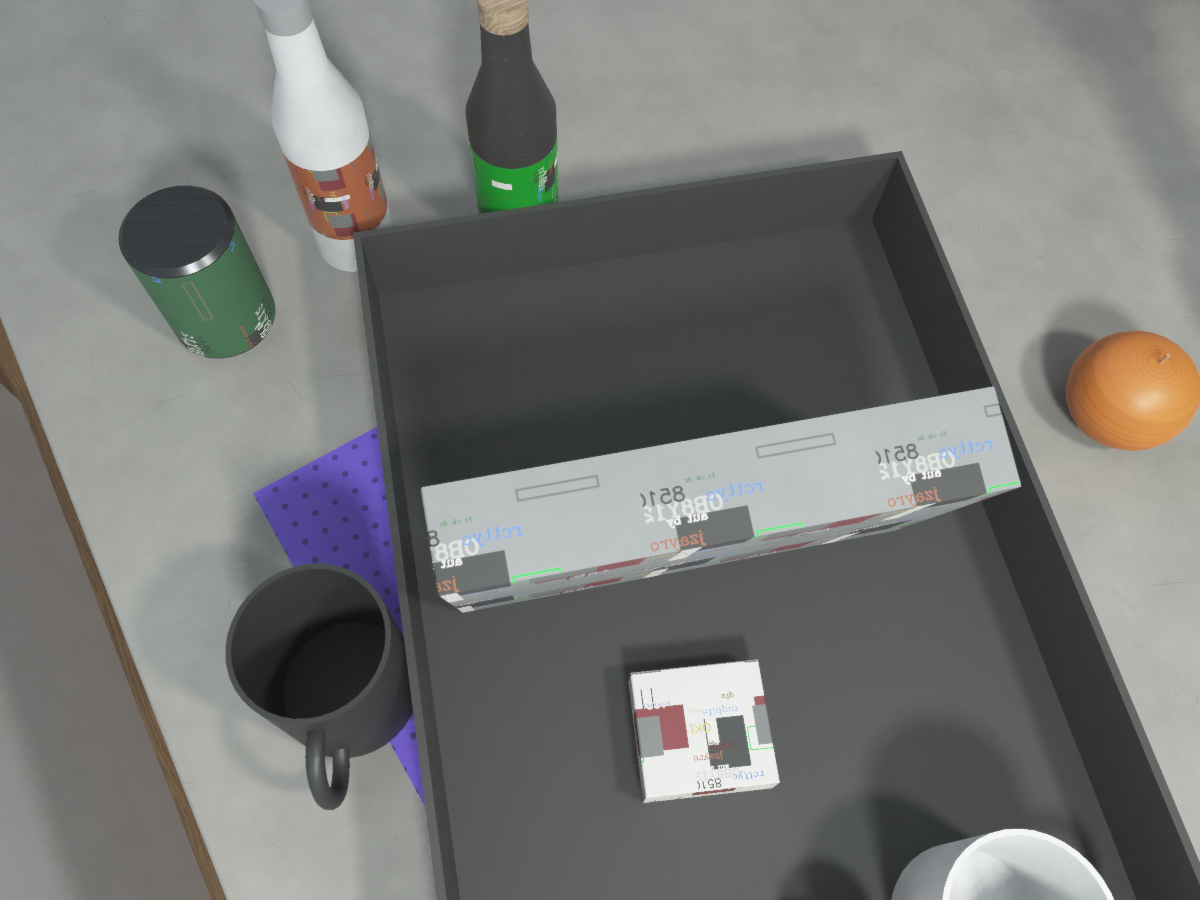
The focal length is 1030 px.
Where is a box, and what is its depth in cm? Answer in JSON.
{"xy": [702, 731], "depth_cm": 61.5}
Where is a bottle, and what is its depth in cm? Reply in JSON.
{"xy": [510, 115], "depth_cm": 65.0}
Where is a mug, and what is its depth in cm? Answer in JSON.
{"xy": [320, 667], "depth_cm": 65.1}
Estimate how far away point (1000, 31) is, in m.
0.91
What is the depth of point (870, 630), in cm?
67.1
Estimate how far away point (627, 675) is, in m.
0.66
